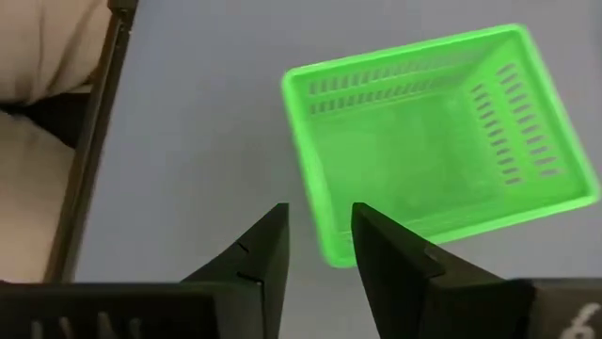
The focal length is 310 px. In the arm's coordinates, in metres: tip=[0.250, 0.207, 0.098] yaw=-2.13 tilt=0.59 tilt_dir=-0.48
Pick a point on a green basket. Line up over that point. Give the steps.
Green basket: pixel (435, 137)
Where the gripper would land: (324, 227)
Offset right in the image ≈ 0.085 m
Offset up in the image ≈ 0.067 m
Image right, in the arm's axes = (cos(yaw), sin(yaw)) = (cos(-2.13), sin(-2.13)) = (-0.531, -0.848)
Image up, in the arm's axes = (-sin(yaw), cos(yaw)) = (0.848, -0.531)
Move = offset right × image right + offset up × image up = 0.085 × (-0.531, -0.848) + 0.067 × (0.848, -0.531) = (0.012, -0.108) m
Goal = tip + move = (0.250, 0.207) + (0.012, -0.108) = (0.262, 0.099) m
Length of the move = √(0.012² + (-0.108)²) = 0.109 m
Lined up before the move (within 0.02 m)? 0.109 ≥ 0.02, so no
